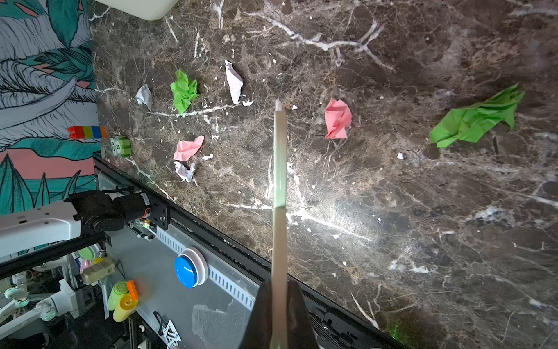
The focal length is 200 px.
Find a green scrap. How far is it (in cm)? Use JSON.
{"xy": [469, 121], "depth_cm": 18.6}
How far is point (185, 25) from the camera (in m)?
0.36
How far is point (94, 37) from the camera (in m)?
0.52
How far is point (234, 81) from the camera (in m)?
0.31
